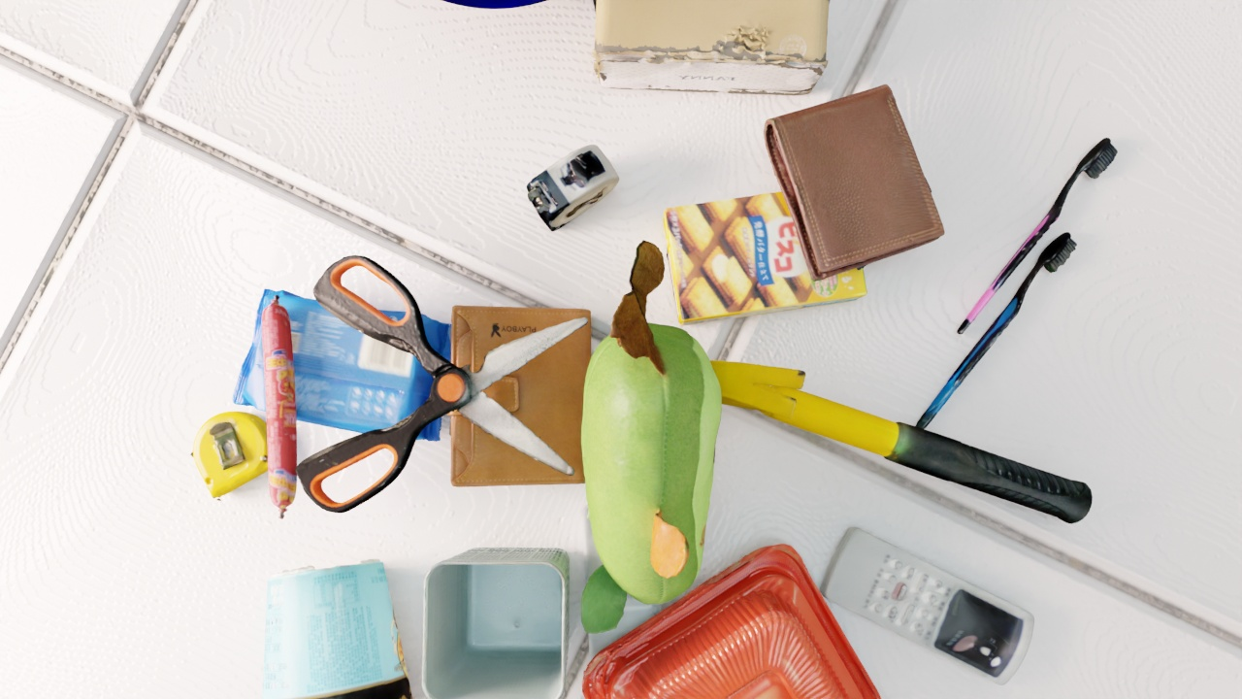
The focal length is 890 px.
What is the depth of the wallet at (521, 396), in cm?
65.2
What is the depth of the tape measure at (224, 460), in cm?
66.5
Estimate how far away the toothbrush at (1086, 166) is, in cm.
67.3
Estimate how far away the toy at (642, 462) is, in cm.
57.1
